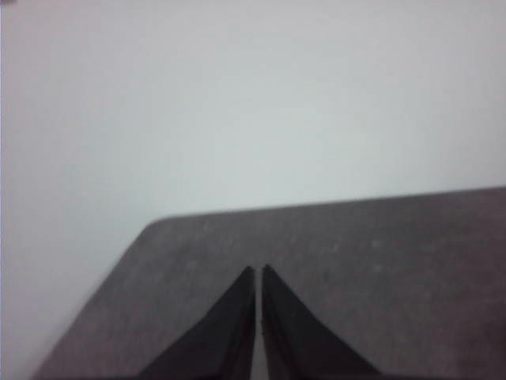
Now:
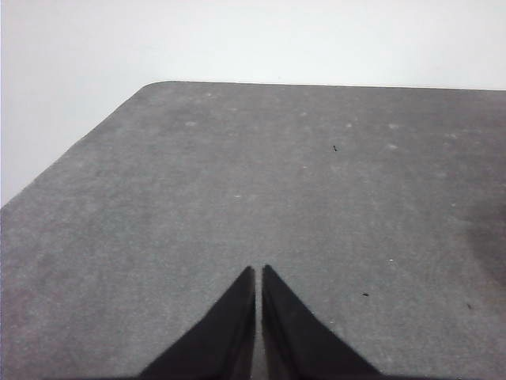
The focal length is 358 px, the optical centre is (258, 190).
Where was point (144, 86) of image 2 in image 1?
[146, 226]
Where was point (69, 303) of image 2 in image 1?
out of view
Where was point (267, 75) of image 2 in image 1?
[256, 202]
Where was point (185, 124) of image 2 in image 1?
[186, 266]
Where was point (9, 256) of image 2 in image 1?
out of view
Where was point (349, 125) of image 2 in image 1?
[336, 247]
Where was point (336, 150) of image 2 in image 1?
[327, 277]
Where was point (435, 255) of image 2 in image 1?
out of view
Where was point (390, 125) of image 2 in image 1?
[373, 242]
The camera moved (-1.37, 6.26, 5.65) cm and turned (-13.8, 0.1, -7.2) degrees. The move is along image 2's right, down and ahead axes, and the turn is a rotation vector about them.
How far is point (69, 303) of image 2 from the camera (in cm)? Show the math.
Match in image 1: out of view, so can't triangulate
Depth by eye ~ 25.4 cm
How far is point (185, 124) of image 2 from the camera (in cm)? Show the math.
Match in image 1: (186, 266)
Lens distortion: small
Corrected for the turn = (186, 266) rotated by (13.8, -0.1, 7.2) degrees = (183, 169)
Disparity in y = 169 - 124 = 45 px
Pixels from centre = 169 - 190 = -21 px
Depth = (focal length * move down - pixels from centre * move ahead) / disparity = (358 * 6.26 - (-21) * 5.65) / 45 = (2241.08 - (-118.65)) / 45 = 2359.73 / 45 = 52.4 cm
